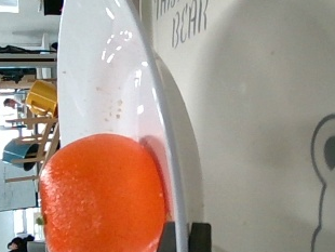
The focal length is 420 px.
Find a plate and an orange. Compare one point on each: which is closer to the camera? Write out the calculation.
Plate: pixel (118, 73), depth ≈ 24.3 cm
Orange: pixel (102, 203), depth ≈ 19.2 cm
Comparison: 19.2 < 24.3
Closer to the camera: orange
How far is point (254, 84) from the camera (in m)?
0.24
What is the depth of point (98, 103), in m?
0.27
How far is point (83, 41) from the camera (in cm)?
25.1
